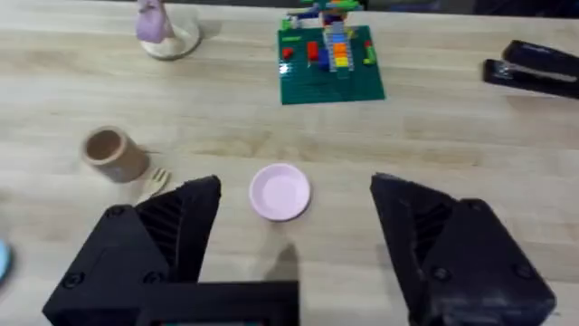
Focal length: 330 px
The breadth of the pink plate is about 82 mm.
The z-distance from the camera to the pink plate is 439 mm.
